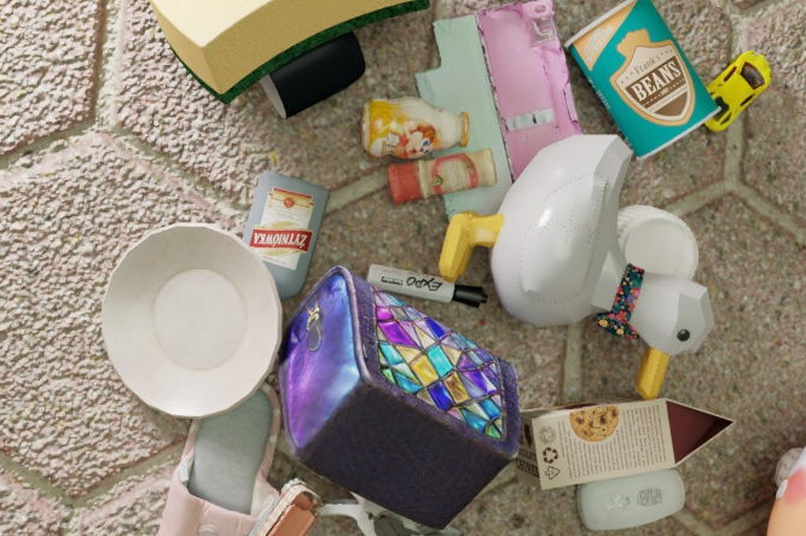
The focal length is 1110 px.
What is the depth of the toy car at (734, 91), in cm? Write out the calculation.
Opposite edges: (767, 60), (704, 125)
Physical span parallel to the image plane ≈ 9.9 cm
Span in pixels = √((767 - 704)² + (125 - 60)²) = 91 px
Depth = focal length × physical span / span in pixels = 1110 × 9.9 / 91 = 120.8 cm
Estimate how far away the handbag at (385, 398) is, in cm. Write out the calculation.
Opposite edges: (284, 335), (510, 463)
Physical span parallel to the image plane ≈ 24.5 cm
Span in pixels = √((510 - 284)² + (463 - 335)²) = 260 px
Depth = focal length × physical span / span in pixels = 1110 × 24.5 / 260 = 104.6 cm
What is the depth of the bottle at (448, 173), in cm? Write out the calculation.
Opposite edges: (389, 184), (495, 167)
Physical span parallel to the image plane ≈ 10.9 cm
Span in pixels = √((495 - 389)² + (184 - 167)²) = 107 px
Depth = focal length × physical span / span in pixels = 1110 × 10.9 / 107 = 113.1 cm
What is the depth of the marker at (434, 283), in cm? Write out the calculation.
Opposite edges: (367, 274), (488, 298)
Physical span parallel to the image plane ≈ 12.7 cm
Span in pixels = √((488 - 367)² + (298 - 274)²) = 123 px
Depth = focal length × physical span / span in pixels = 1110 × 12.7 / 123 = 114.6 cm
